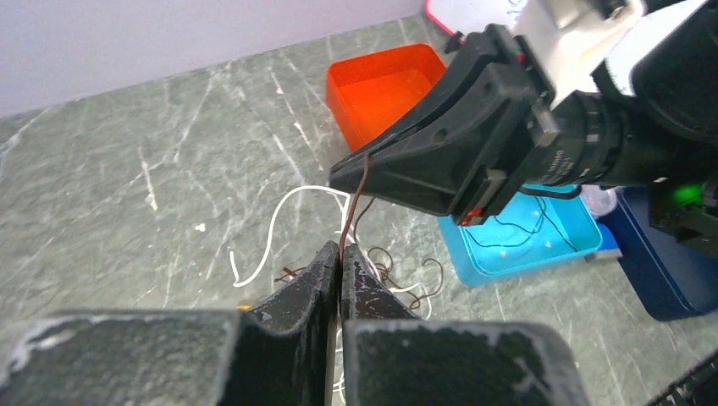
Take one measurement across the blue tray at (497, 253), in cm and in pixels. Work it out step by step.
Actual size: about 19.6 cm
Edges: (452, 256), (589, 213)
Size in pixels = sqrt((589 - 452)^2 + (256 - 213)^2) = 144 px
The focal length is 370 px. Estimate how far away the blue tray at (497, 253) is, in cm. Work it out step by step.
Distance = focal length * actual size / size in pixels = 370 * 19.6 / 144 = 50.4 cm
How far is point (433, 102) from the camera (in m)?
0.20
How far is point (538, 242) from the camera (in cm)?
51.5
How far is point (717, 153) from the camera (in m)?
0.20
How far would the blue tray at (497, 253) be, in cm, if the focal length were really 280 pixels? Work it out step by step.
Distance = focal length * actual size / size in pixels = 280 * 19.6 / 144 = 38.1 cm
